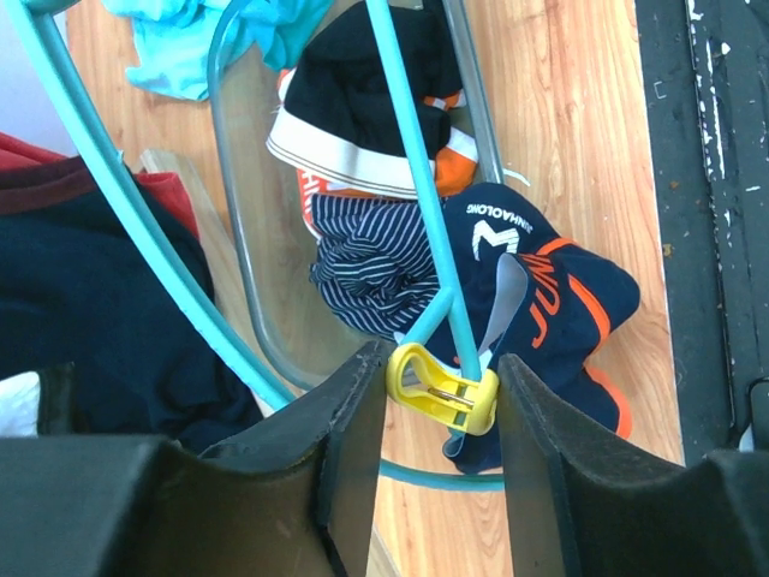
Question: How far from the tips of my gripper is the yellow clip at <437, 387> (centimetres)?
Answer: Looks like 0.9 centimetres.

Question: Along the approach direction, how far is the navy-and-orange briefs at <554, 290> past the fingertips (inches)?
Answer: 2.7 inches along the approach axis.

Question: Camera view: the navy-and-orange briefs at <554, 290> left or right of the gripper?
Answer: For the navy-and-orange briefs at <554, 290>, it's right.

